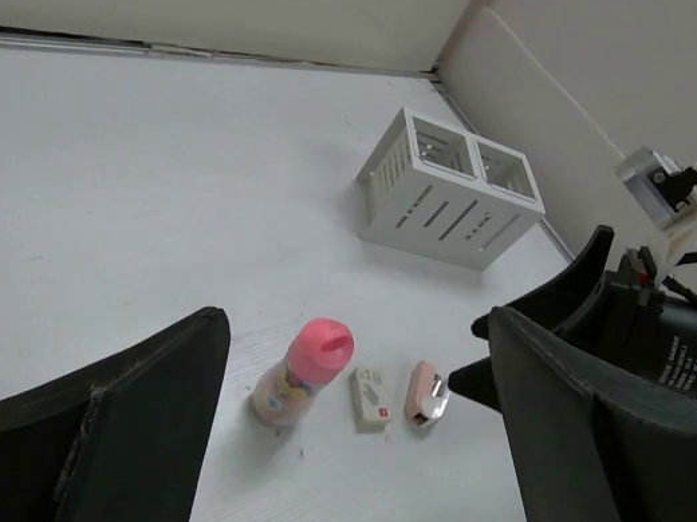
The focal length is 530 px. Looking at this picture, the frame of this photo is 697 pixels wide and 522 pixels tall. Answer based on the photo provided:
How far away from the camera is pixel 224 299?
512 mm

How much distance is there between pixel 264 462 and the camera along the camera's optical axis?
0.438 metres

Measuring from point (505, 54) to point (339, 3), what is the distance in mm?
323

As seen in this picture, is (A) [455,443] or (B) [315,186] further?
(B) [315,186]

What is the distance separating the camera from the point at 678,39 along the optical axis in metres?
0.703

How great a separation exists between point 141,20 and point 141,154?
0.215 meters

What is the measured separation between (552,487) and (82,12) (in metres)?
0.718

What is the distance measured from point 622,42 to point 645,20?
0.040 metres

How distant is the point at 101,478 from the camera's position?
0.279 feet

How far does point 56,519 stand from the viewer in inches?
2.94

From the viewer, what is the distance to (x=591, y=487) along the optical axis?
0.077 meters

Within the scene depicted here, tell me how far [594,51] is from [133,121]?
0.682 m

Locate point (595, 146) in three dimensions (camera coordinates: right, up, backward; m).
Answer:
(0.401, 0.186, -0.824)

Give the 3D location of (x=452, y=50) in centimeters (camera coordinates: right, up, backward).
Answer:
(20.4, 41.3, -101.1)

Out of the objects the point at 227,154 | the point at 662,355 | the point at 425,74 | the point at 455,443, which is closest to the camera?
the point at 662,355

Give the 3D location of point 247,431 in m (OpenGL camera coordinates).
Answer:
(-0.085, -0.144, -0.446)

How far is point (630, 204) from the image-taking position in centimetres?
79.8

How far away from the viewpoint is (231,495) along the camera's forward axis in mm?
412

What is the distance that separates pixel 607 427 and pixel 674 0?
2.787 ft

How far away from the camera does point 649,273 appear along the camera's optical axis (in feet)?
0.894

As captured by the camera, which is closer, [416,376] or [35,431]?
[35,431]

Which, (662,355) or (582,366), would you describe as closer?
(582,366)

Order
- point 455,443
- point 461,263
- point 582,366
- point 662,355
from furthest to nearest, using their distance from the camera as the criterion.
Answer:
point 461,263, point 455,443, point 662,355, point 582,366
